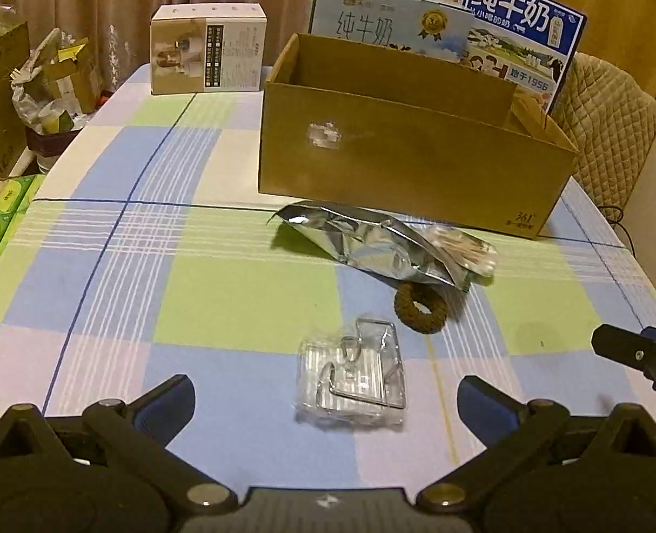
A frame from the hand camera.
[request] Which sits in front relative to the camera, the surface at x=226, y=327 or the open cardboard box at x=408, y=160? Return JSON.
[reply] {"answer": "surface at x=226, y=327"}
[request] depth from camera for the white carton at x=208, y=57
Report lengths in meters. Return JSON.
[reply] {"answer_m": 0.549}
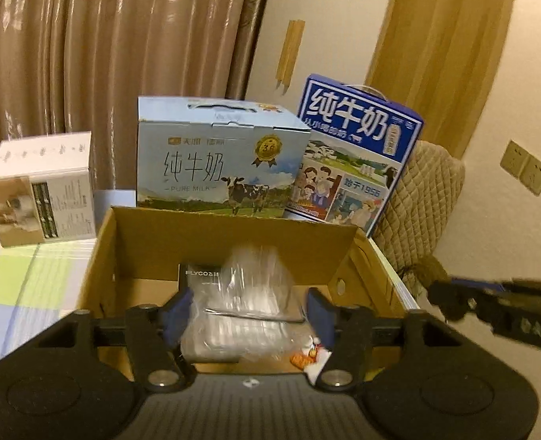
[request] depth from camera for the black Flyco box at x=199, y=277
Report lengths in meters. Return JSON.
[reply] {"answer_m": 0.366}
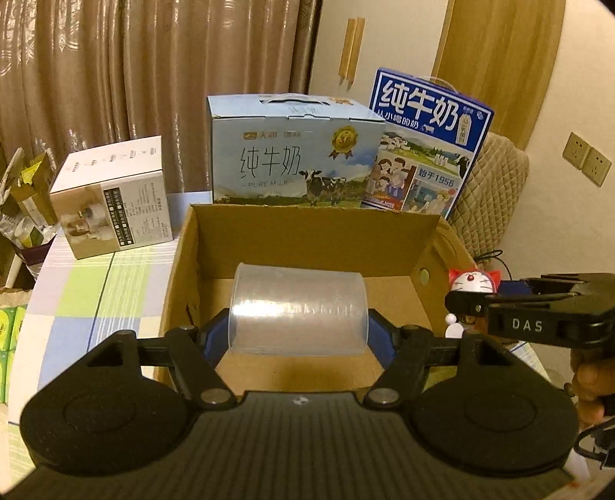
[request] depth from camera for the open cardboard box at x=308, y=234
Report lengths in meters. Return JSON.
[reply] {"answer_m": 0.353}
